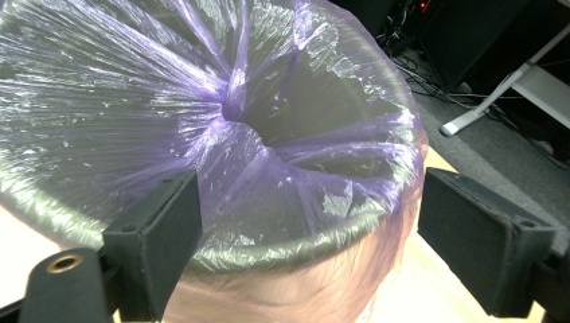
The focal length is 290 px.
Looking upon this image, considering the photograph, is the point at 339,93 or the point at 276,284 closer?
the point at 276,284

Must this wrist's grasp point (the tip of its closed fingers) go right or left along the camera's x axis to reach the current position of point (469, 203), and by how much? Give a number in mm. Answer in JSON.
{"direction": "right", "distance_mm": 38}

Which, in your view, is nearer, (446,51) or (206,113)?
(206,113)

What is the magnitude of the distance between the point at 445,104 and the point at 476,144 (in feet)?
1.021

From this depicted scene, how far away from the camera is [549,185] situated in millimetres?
1539

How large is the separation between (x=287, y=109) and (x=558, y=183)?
201.6 cm

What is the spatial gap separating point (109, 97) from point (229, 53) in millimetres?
77

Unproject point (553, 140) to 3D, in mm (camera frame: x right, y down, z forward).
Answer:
(1551, -120, 1675)

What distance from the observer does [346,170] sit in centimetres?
16.1

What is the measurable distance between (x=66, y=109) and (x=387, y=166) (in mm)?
156

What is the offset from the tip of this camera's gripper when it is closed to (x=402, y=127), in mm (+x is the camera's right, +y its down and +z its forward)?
(55, -25, 45)

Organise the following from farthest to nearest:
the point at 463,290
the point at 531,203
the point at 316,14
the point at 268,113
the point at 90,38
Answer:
the point at 531,203 → the point at 463,290 → the point at 268,113 → the point at 316,14 → the point at 90,38

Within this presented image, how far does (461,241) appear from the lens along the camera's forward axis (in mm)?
76

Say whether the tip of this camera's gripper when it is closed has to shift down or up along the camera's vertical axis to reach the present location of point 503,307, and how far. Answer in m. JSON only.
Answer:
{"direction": "down", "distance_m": 0.027}

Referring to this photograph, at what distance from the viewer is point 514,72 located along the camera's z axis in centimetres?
152.0

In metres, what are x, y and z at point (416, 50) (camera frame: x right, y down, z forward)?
(0.901, -0.760, 1.990)

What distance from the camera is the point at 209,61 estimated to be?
18.7 cm

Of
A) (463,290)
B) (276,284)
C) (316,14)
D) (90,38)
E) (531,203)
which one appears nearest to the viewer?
(276,284)

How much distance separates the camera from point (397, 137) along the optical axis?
155mm

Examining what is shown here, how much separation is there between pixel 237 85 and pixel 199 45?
0.035 meters

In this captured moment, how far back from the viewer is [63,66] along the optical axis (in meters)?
0.144

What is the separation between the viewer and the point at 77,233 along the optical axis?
0.092 metres

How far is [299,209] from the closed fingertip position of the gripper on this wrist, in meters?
0.022

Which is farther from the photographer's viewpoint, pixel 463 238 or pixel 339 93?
pixel 339 93

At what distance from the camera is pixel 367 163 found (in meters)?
0.155

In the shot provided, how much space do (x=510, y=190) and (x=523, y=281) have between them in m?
1.751

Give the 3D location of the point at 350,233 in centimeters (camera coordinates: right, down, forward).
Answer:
(2.7, 3.0, 12.1)
